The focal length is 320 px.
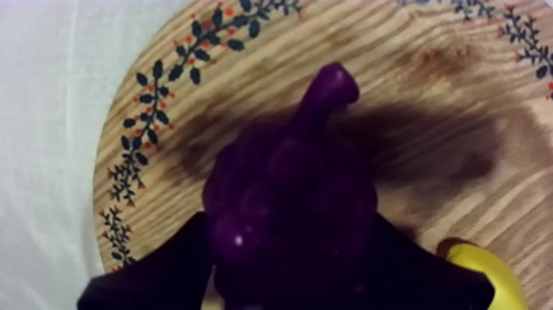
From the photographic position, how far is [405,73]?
128 mm

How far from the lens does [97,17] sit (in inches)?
6.38

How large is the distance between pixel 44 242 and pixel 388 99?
0.274 m

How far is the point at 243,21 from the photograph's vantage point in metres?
0.133

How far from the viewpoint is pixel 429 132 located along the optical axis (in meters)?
0.131

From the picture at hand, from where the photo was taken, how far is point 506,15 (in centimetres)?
10.4

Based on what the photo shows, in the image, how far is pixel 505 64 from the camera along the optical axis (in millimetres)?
112

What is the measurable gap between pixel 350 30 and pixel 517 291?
14.5 centimetres

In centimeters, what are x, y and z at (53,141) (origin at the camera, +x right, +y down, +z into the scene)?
(-15.8, -1.1, 18.6)

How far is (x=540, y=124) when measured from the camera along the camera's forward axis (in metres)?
0.113

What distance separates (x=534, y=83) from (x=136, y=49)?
207mm

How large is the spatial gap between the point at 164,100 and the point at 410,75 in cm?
11.6

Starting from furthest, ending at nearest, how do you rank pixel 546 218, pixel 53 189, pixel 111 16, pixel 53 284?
1. pixel 53 284
2. pixel 53 189
3. pixel 111 16
4. pixel 546 218

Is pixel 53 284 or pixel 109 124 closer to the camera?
pixel 109 124

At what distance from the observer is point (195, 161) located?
6.11 inches

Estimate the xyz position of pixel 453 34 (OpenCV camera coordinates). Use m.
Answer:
(0.077, -0.053, 0.115)

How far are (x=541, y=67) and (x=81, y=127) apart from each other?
0.262 m

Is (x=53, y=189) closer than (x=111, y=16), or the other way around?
(x=111, y=16)

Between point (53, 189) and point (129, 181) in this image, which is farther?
point (53, 189)

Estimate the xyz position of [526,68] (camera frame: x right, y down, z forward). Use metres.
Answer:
(0.115, -0.041, 0.108)

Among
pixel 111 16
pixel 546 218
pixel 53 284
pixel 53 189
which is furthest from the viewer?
pixel 53 284

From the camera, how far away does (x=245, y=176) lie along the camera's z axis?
105mm

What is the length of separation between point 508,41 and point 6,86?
0.344 m
